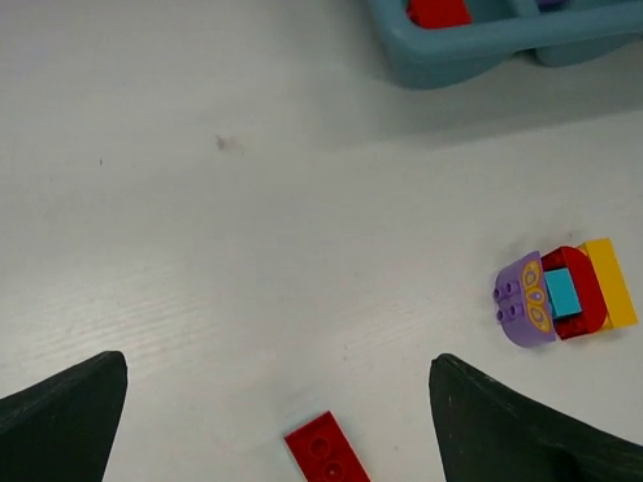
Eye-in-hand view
Looking at the red rectangular plastic brick at pixel <325, 456>, you'd find the gripper off to the left in this shot.
With the teal tray at pixel <604, 17> as the reference, the red rectangular plastic brick at pixel <325, 456> lies to the left in the picture.
With respect to the yellow brick at pixel <599, 251>, the fingertips show up on the left side of the frame.
Toward the teal tray at pixel <604, 17>, the yellow brick at pixel <599, 251> must move in the image in this vertical direction: up.
The answer for where the yellow brick at pixel <599, 251> is vertically in the image relative to the red rectangular plastic brick at pixel <325, 456> is up.
